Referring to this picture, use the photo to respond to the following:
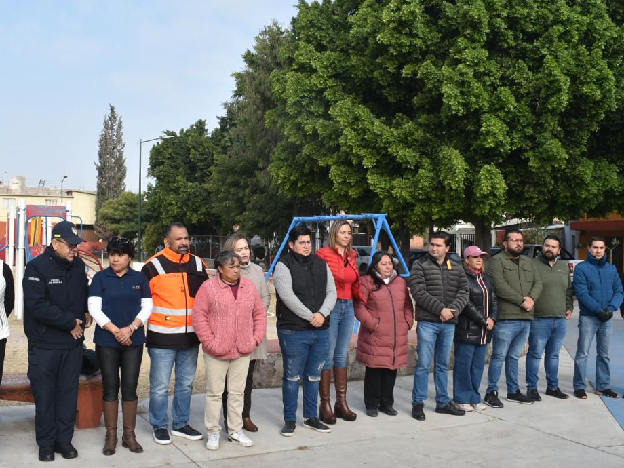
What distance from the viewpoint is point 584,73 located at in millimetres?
16944

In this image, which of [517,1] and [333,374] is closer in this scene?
[333,374]

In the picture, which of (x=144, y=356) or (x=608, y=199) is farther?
(x=608, y=199)

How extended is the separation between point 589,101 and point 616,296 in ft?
35.3

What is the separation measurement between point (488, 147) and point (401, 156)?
2.18 m

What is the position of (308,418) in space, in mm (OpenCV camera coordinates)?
(-36, 1675, 6365)

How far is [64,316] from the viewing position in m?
5.20

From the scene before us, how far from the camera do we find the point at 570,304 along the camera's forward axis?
8182 mm

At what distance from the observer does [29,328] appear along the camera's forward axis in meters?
5.23

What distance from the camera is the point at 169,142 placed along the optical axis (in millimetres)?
45326

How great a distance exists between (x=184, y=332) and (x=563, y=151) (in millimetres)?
13823

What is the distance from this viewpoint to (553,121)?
17.2 meters

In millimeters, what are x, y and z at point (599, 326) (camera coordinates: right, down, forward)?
(3195, 1028, 7921)

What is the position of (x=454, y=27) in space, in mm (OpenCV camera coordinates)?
(3575, -5184, 17661)

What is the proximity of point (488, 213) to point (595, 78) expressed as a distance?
406cm

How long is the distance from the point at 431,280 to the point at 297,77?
14291mm

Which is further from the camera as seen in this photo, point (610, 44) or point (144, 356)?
point (610, 44)

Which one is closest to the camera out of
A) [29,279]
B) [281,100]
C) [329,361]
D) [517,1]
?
[29,279]

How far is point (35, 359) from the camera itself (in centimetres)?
523

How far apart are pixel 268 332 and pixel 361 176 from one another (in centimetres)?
752

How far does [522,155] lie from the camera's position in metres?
17.7

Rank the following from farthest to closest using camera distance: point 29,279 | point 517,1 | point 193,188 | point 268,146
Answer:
1. point 193,188
2. point 268,146
3. point 517,1
4. point 29,279

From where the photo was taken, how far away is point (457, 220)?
70.7ft
